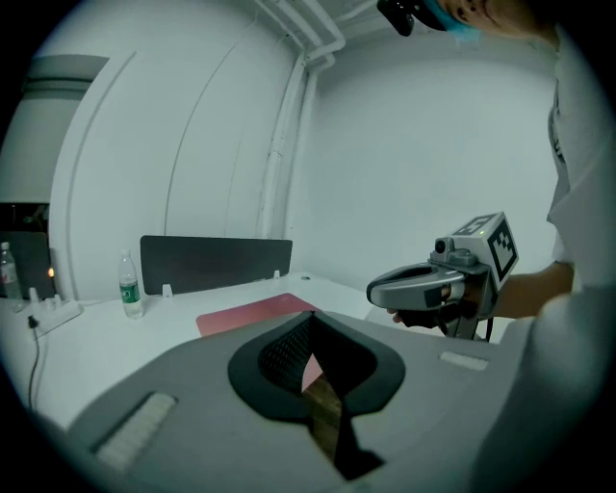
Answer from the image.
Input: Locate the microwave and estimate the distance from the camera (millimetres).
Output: Microwave not visible.
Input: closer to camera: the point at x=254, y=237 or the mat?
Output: mat
